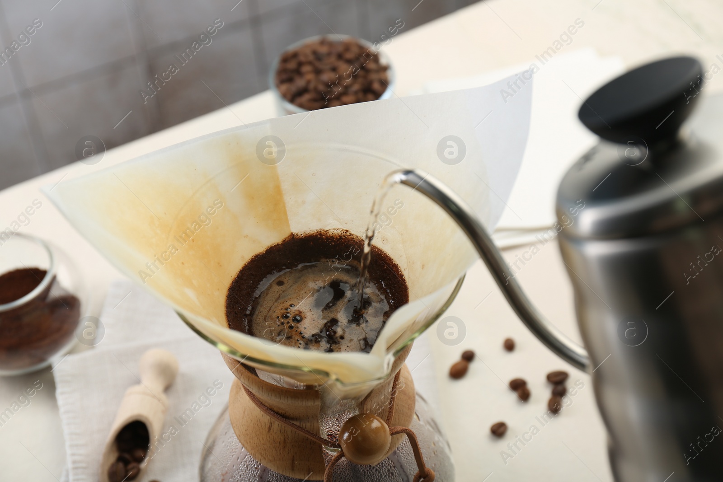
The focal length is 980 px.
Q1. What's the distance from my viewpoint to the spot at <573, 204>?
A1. 317 mm

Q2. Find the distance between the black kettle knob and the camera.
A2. 301 mm

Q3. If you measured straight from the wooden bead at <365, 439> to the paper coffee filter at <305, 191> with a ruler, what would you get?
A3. 120 mm

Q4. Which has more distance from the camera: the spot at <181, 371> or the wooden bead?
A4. the spot at <181, 371>

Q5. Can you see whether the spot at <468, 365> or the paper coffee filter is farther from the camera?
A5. the spot at <468, 365>

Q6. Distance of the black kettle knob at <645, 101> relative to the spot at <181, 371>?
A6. 330 mm

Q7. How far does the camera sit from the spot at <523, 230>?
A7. 611 mm

